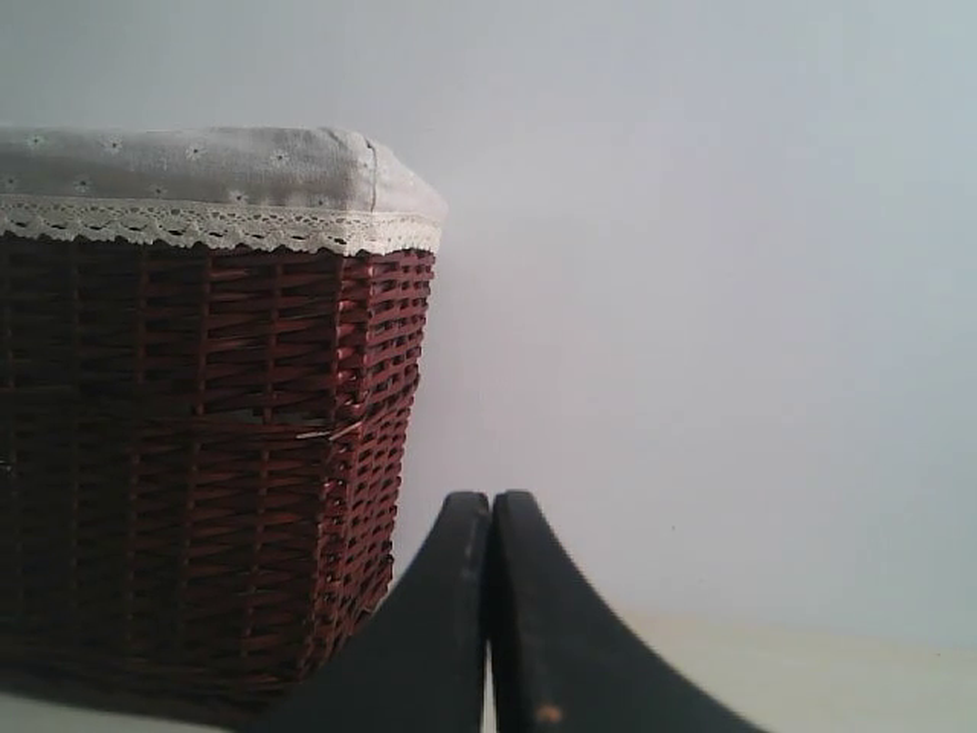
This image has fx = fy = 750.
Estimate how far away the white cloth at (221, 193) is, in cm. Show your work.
Physical size ≈ 6.4 cm
Endpoints: (218, 246), (225, 128)
Size in the image = sqrt((225 - 218)^2 + (246 - 128)^2) = 118 px
Depth = focal length * physical size / size in the image = 750 * 6.4 / 118 = 40.7 cm
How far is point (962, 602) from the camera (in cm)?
65.6
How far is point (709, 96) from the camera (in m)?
0.608
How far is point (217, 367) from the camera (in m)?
0.440
